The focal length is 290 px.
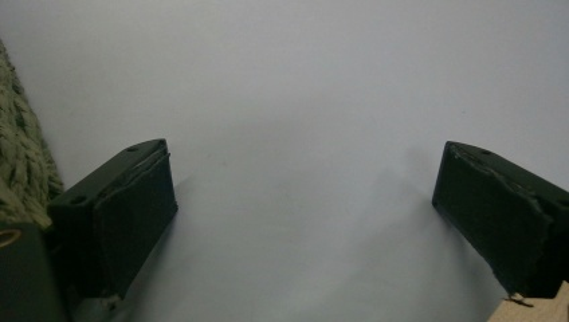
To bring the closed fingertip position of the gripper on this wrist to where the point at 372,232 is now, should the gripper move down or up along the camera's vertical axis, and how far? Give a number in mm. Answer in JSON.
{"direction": "down", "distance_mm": 21}

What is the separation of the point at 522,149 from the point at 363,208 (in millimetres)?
74

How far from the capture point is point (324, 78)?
13.6 cm

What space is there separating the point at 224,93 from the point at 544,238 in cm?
11.5

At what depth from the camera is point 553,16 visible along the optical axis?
169 mm

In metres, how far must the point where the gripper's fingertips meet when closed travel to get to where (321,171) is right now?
0.006

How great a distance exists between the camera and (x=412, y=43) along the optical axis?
152 millimetres

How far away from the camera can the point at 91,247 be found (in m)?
0.061

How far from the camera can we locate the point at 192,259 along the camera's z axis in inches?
3.49

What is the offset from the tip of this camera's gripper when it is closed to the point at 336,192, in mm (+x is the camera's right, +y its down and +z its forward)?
(8, 9, -8)

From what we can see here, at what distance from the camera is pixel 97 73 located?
5.24 inches

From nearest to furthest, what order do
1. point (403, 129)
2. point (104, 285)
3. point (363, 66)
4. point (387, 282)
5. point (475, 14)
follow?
point (104, 285) → point (387, 282) → point (403, 129) → point (363, 66) → point (475, 14)

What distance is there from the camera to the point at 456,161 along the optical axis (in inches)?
3.25

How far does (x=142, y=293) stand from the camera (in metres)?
0.083

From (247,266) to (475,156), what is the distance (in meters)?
0.072

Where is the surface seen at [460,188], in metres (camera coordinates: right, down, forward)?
(0.050, 0.008, 0.081)

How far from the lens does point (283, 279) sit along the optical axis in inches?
3.39

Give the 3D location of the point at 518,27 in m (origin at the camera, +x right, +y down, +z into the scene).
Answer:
(0.131, -0.075, 0.162)

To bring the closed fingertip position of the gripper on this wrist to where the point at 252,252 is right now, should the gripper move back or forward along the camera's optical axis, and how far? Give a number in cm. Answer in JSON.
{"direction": "back", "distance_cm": 2.1}

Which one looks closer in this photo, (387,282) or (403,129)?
(387,282)

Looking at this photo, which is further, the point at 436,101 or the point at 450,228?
the point at 436,101

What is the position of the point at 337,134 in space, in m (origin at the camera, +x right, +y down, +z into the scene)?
(0.021, -0.011, 0.117)

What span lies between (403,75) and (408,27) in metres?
0.041

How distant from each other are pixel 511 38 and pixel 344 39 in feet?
0.303

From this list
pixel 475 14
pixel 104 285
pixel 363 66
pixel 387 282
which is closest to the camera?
pixel 104 285

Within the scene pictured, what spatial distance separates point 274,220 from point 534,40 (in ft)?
0.565

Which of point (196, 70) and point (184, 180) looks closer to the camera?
point (184, 180)
